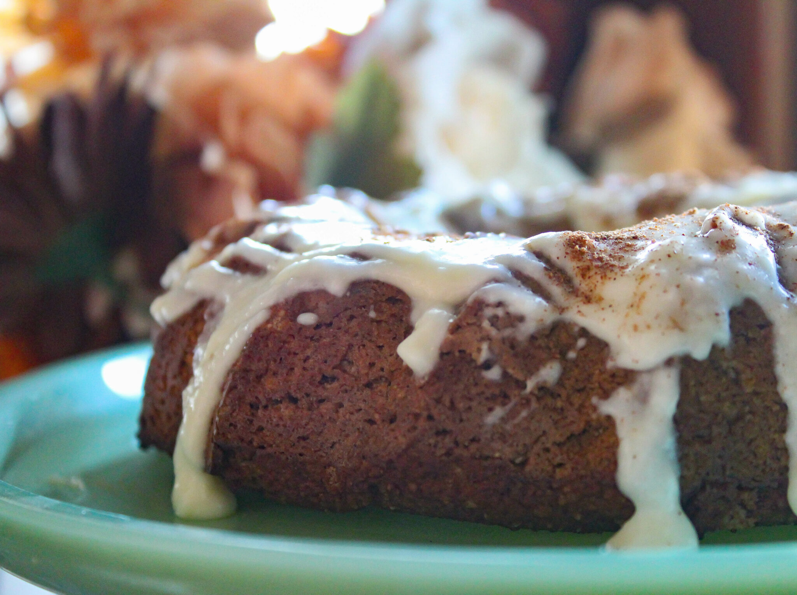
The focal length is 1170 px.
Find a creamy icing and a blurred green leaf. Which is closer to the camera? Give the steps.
Creamy icing: pixel (649, 461), depth ≈ 27.7 cm
Blurred green leaf: pixel (364, 139), depth ≈ 47.6 cm
Compare the depths: 27.7 < 47.6
Closer: creamy icing
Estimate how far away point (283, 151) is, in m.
0.463
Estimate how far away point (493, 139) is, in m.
0.549
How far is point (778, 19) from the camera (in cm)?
58.7
